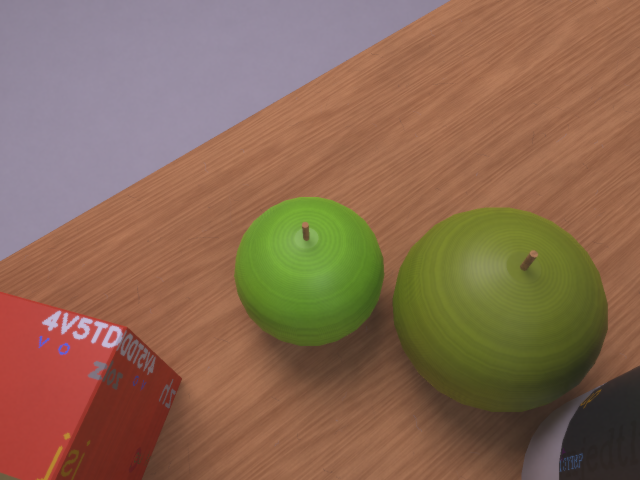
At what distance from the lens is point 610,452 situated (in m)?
0.14

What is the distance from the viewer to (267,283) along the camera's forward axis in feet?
0.65

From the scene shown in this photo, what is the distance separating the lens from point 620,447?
0.458 feet

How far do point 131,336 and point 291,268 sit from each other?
0.06 metres

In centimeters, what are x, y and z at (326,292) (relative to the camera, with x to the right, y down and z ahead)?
(0.2, 2.0, 19.5)

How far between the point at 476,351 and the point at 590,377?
0.09m

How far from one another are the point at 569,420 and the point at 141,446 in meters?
0.16

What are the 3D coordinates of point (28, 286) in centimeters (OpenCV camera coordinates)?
(-14.5, 2.3, 25.7)

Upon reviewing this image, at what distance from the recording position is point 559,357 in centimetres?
17.1

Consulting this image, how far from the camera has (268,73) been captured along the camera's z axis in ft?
3.89

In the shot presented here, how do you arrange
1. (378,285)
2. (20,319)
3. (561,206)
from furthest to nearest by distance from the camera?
(561,206), (378,285), (20,319)

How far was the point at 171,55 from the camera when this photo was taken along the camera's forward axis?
1221 millimetres

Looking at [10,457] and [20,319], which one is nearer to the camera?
[10,457]

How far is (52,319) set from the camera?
6.76 inches

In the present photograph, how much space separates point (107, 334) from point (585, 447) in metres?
0.16

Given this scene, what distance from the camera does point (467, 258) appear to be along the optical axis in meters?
0.18

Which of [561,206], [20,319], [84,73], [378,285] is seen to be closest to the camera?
[20,319]

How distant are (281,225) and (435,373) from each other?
0.08 m

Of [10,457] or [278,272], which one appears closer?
[10,457]

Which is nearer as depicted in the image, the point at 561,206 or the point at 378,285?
the point at 378,285

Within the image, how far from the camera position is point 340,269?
0.20 meters

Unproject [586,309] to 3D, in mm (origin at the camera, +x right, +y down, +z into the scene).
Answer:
(90, 23, 174)
